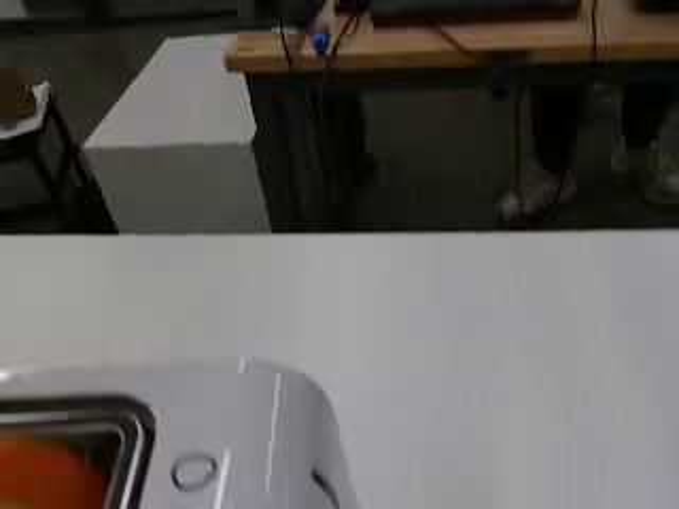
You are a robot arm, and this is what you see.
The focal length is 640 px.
Comparing how far point (x=147, y=98) and point (x=346, y=281) are from the camera, the farther is point (x=147, y=98).
As for point (x=198, y=41) and point (x=315, y=249), the farther away is point (x=198, y=41).
Of point (x=217, y=223) and point (x=414, y=34), the shallower in depth is point (x=414, y=34).
The photo places point (x=535, y=22) at a depth of 1077 millimetres.
